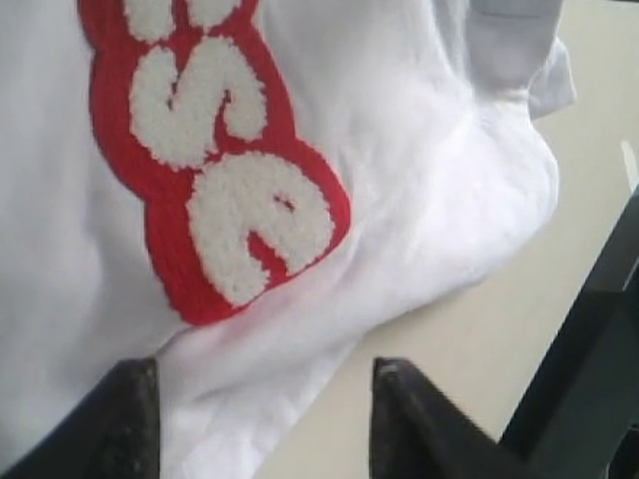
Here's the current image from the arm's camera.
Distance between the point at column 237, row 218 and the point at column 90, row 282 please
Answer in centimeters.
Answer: 4.5 centimeters
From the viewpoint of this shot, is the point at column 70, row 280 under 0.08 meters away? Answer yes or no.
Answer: no
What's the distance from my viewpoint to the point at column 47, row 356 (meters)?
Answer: 0.162 meters
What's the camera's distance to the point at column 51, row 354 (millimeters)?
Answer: 162 millimeters
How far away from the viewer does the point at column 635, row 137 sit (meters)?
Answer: 0.544 meters
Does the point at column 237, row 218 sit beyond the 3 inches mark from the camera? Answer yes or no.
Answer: yes
